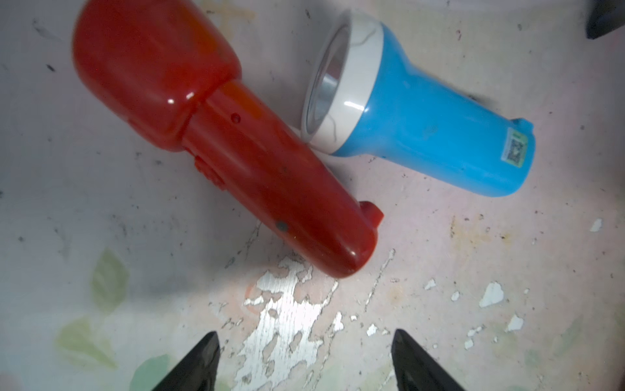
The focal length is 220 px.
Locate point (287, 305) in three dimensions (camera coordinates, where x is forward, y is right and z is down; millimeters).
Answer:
(129, -10, 53)

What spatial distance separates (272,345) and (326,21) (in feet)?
0.550

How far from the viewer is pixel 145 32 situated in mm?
63

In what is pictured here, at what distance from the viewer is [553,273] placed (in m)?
0.167

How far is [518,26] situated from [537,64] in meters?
0.026

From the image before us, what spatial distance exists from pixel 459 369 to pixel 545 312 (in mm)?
82

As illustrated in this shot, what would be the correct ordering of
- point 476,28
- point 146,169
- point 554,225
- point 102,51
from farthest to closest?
point 554,225
point 476,28
point 146,169
point 102,51

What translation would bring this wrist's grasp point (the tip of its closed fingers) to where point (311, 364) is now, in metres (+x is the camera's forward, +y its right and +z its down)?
(0.042, 0.004, 0.041)

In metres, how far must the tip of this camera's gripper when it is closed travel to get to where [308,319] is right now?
0.039

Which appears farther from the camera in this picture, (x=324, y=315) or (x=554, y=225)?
(x=554, y=225)

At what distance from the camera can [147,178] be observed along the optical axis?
105mm

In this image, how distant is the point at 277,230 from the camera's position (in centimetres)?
9.2

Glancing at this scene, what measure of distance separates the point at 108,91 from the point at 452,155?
133 mm

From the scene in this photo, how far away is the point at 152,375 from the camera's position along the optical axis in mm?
119

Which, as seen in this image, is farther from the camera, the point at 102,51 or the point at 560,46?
the point at 560,46

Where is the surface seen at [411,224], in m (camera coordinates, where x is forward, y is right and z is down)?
(0.137, 0.066, 0.009)

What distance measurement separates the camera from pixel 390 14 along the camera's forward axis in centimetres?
11.4

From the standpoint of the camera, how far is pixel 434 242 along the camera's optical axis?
14.2 centimetres

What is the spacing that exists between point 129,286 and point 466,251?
0.662 feet

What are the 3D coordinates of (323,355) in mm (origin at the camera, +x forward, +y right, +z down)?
(138, 12, 87)

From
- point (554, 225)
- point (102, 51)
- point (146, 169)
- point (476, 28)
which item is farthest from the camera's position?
point (554, 225)

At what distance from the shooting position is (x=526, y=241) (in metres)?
0.157

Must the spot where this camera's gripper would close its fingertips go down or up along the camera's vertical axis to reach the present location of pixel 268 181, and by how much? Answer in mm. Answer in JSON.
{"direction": "up", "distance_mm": 60}

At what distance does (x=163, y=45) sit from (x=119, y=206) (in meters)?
0.076

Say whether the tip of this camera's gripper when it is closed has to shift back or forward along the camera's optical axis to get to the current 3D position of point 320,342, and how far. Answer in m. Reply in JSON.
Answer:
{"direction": "forward", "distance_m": 0.041}

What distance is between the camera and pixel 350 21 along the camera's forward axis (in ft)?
0.240

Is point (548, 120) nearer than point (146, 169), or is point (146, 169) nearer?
point (146, 169)
